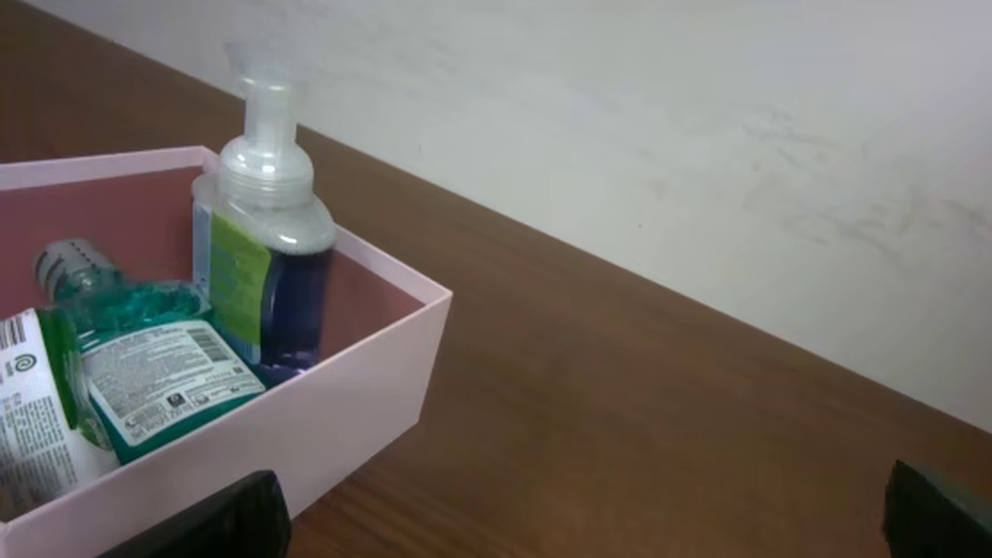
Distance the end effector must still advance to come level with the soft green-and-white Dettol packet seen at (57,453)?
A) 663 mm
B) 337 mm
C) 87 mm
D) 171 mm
C) 87 mm
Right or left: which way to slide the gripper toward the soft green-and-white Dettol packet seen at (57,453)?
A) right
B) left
B) left
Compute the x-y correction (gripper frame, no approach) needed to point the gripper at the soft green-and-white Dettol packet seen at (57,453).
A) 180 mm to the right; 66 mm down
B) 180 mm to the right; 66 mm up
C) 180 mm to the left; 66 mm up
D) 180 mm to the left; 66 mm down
D) 180 mm to the left; 66 mm down
